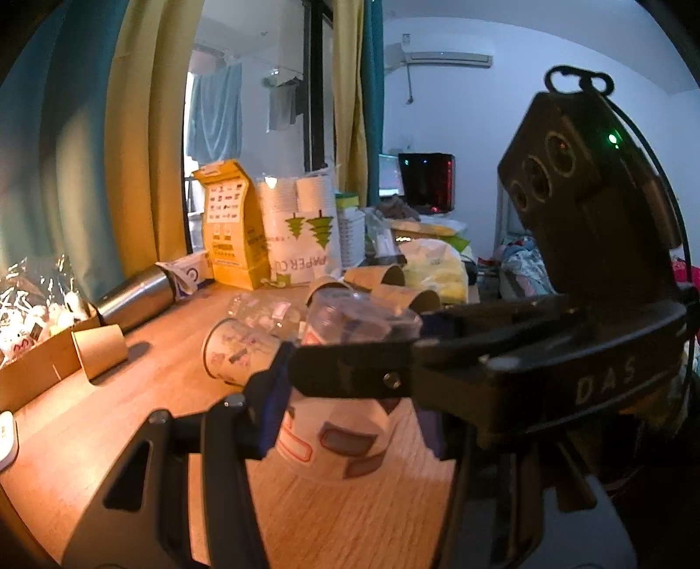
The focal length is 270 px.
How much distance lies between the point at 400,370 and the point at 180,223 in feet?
1.887

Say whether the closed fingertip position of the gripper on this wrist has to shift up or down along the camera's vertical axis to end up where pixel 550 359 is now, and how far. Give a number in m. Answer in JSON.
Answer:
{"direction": "up", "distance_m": 0.020}

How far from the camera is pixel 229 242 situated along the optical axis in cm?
49.6

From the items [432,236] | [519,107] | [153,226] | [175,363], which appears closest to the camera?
[175,363]

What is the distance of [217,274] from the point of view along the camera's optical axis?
56.0 centimetres

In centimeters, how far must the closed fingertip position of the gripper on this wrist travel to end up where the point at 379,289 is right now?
24.6

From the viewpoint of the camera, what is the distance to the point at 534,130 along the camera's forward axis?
0.253 ft

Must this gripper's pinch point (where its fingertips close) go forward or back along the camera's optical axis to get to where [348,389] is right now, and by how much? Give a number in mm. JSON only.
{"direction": "back", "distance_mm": 50}

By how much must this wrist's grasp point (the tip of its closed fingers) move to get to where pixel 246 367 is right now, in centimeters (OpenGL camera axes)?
(-9.4, -4.3, -10.0)

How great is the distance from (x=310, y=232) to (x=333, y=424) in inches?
16.78

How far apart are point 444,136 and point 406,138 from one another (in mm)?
325

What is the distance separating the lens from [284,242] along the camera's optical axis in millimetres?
490

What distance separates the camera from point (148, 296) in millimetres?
381

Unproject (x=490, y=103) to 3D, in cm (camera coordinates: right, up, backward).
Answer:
(117.8, 149.0, -161.3)

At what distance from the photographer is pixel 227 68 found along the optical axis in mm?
1146

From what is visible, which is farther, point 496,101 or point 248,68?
point 496,101

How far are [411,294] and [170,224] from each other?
0.483 m

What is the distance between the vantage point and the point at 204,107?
1.248m

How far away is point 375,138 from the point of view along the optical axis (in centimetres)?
121.2

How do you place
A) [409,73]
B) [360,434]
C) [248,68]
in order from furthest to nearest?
[409,73], [248,68], [360,434]

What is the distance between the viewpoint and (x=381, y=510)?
136 millimetres

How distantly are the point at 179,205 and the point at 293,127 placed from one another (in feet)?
5.821

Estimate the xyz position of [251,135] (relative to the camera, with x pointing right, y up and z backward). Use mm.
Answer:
(-653, 1014, -1544)

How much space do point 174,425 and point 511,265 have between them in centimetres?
186.1

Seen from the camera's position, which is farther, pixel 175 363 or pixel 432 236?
pixel 432 236

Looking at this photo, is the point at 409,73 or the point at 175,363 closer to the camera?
the point at 175,363

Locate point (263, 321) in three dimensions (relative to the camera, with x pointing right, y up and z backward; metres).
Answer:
(-0.100, -0.044, -0.304)
